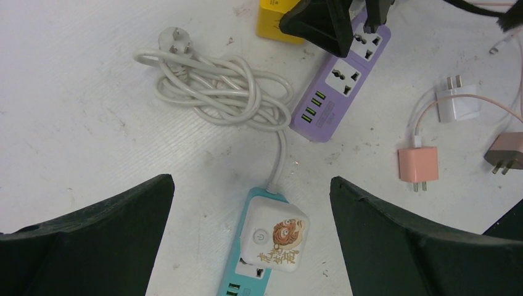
Reading the camera's view from left to right, is the gripper reached before the purple power strip?

yes

Pushing a blind up over this picture from the bottom, which disappears first: the purple power strip or the white plug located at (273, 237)?

the white plug

